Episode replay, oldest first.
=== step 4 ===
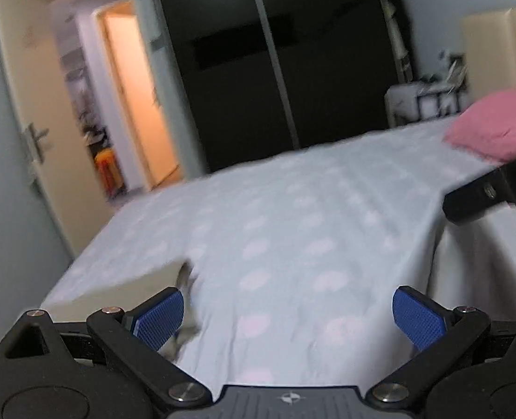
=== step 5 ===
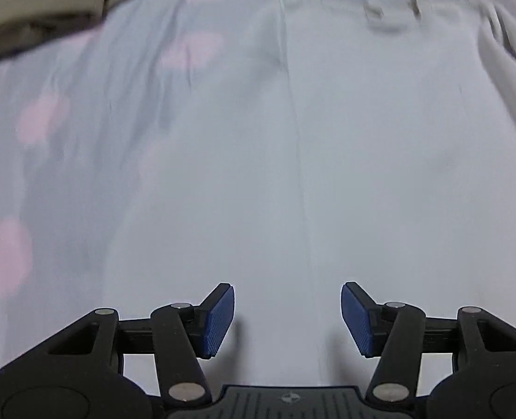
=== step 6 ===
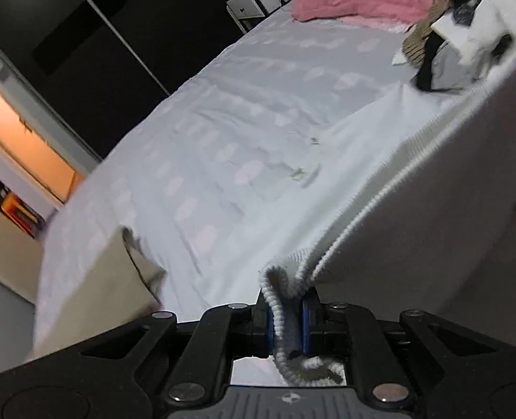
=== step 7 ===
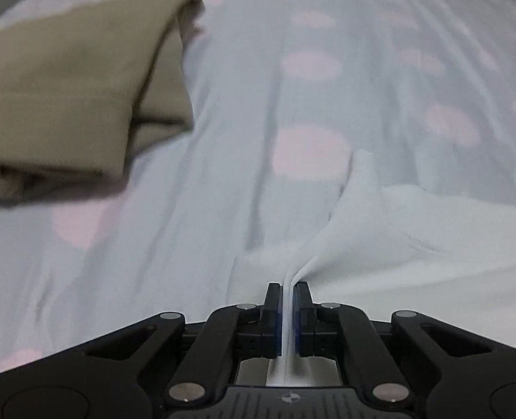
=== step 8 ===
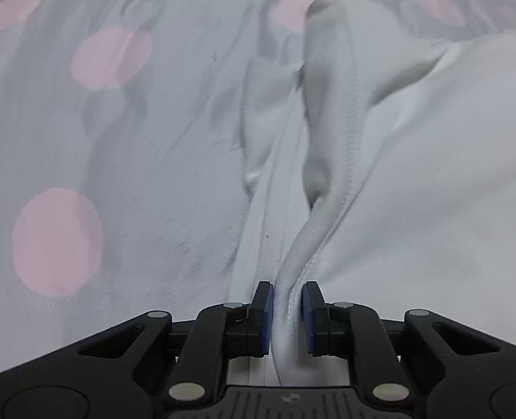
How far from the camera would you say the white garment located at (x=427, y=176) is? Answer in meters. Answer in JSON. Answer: {"answer_m": 0.16}
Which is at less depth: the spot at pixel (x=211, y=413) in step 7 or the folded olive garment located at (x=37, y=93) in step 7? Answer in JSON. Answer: {"answer": "spot at pixel (x=211, y=413) in step 7"}
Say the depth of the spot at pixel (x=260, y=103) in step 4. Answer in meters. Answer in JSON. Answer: {"answer_m": 2.48}
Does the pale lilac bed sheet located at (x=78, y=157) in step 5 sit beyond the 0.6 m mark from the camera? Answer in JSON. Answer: {"answer": false}
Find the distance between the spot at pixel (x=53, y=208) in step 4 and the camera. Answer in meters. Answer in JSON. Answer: {"answer_m": 1.96}
